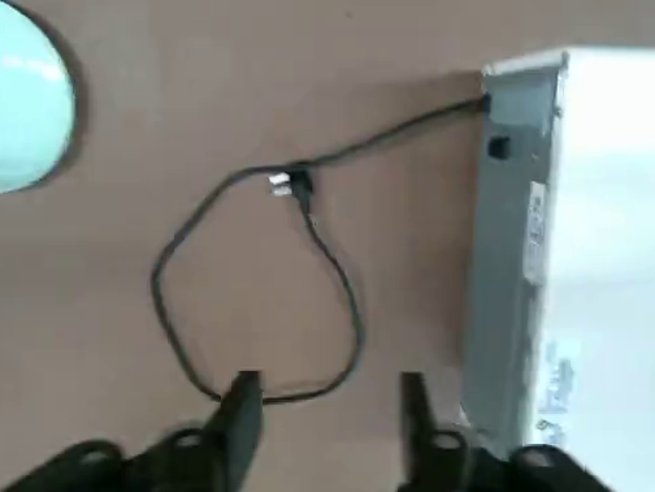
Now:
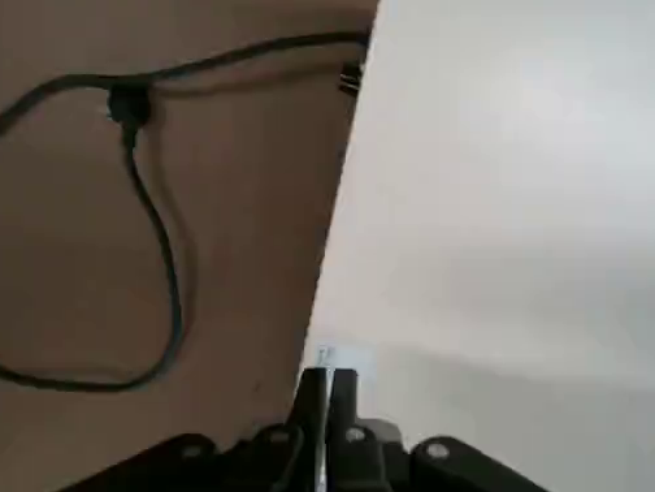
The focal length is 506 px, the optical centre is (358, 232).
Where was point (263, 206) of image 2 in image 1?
[409, 236]
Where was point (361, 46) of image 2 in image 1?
[467, 100]
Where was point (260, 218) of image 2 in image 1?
[408, 245]
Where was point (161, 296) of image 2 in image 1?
[340, 318]
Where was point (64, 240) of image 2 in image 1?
[259, 291]
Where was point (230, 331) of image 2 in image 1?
[397, 334]
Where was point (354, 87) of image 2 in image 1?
[466, 133]
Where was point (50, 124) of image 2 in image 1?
[234, 207]
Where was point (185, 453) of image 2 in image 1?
on the gripper
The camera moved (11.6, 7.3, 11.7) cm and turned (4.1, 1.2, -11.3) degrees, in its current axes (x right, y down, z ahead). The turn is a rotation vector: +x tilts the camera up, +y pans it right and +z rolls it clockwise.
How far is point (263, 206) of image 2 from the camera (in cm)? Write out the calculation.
Match in image 1: (409, 236)
Lens distortion: small
Corrected for the turn = (409, 236) rotated by (-4.1, -1.2, 11.3) degrees = (393, 281)
Disparity in x = 393 - 263 = 130 px
Pixels from centre = 393 - 358 = 35 px
Depth = (focal length × move right - pixels from centre × move ahead) / disparity = (506 × 11.6 - 35 × 11.7) / 130 = (5869.6 - 409.5) / 130 = 5460.1 / 130 = 42.0 cm
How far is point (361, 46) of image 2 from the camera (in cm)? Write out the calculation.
Match in image 1: (467, 100)
Lens distortion: small
Corrected for the turn = (467, 100) rotated by (-4.1, -1.2, 11.3) degrees = (474, 161)
Disparity in y = 161 - 46 = 115 px
Pixels from centre = 161 - 232 = -71 px
Depth = (focal length × move down - pixels from centre × move ahead) / disparity = (506 × 7.3 - (-71) × 11.7) / 115 = (3693.8 - (-830.7)) / 115 = 4524.5 / 115 = 39.3 cm
